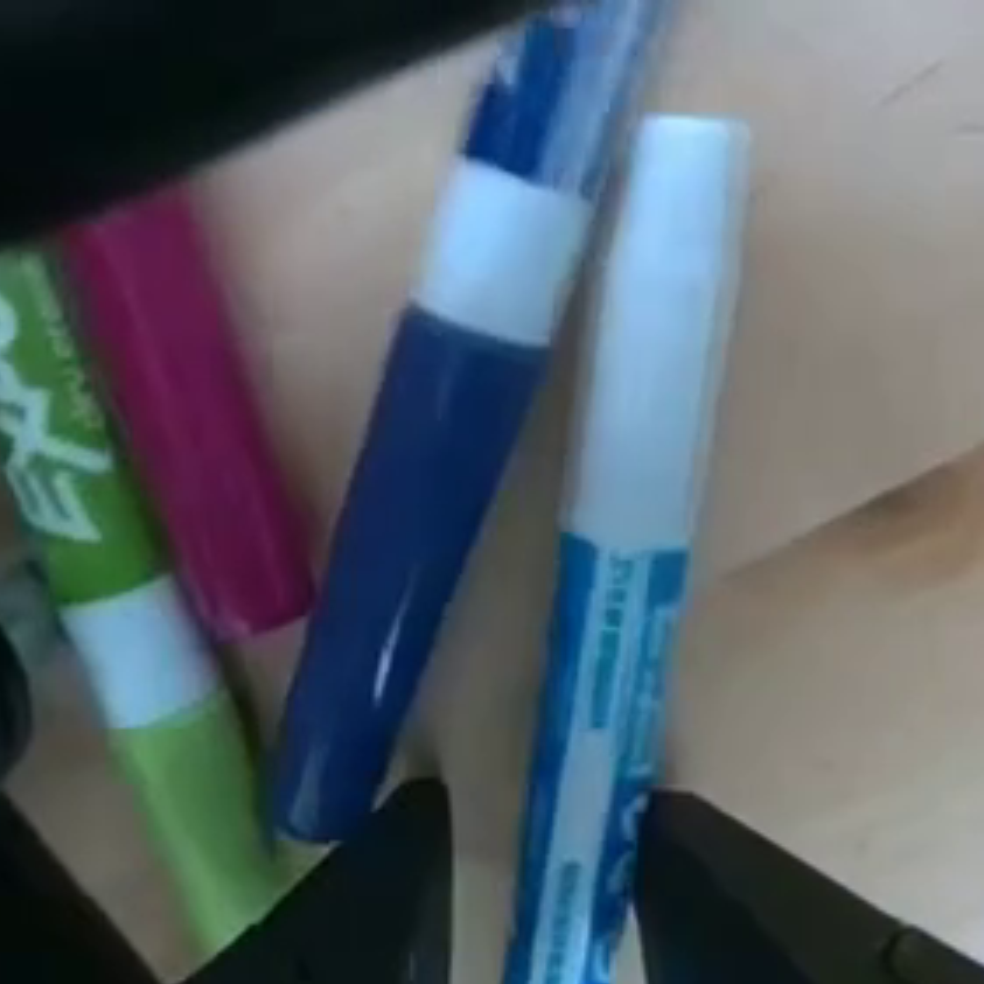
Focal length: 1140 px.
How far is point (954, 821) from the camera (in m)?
0.102
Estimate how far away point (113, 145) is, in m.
0.081
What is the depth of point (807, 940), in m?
0.074
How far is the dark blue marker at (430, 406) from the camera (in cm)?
8.5
